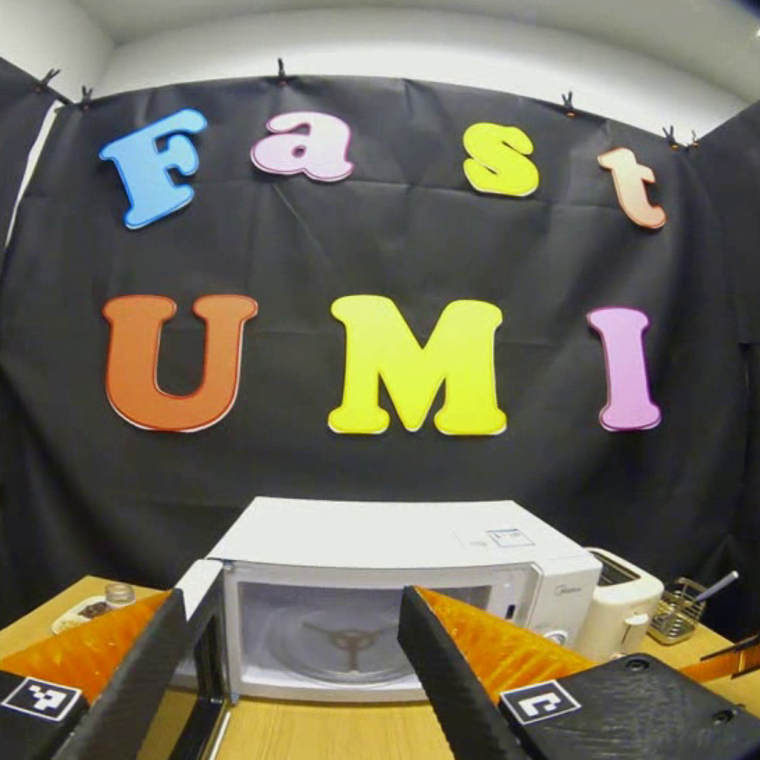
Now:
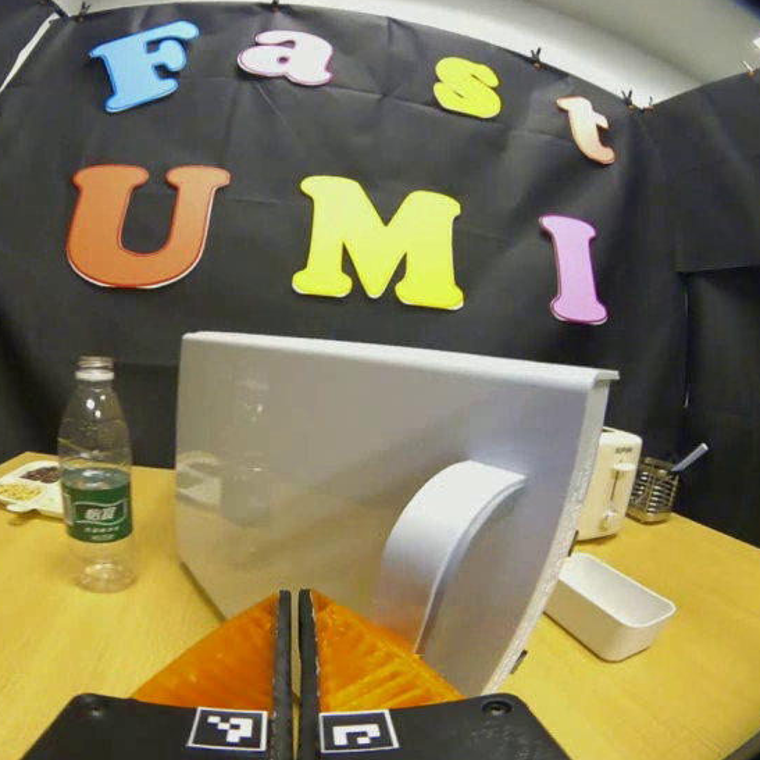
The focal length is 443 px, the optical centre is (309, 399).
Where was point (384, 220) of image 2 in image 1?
[420, 341]
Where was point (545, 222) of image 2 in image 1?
[593, 319]
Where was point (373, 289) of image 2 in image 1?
[411, 422]
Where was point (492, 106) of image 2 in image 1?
[529, 179]
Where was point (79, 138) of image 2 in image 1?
[103, 262]
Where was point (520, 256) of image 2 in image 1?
[567, 362]
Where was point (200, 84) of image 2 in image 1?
[216, 190]
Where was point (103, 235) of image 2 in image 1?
[140, 376]
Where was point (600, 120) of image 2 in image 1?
[646, 173]
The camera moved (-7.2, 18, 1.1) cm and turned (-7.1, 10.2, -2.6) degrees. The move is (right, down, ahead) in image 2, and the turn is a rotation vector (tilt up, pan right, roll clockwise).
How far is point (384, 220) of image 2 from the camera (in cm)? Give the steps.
In image 1: (420, 341)
Lens distortion: too large to triangulate
Depth ≈ 81.0 cm
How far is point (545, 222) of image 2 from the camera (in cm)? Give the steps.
In image 1: (593, 319)
Lens distortion: too large to triangulate
Depth ≈ 82.2 cm
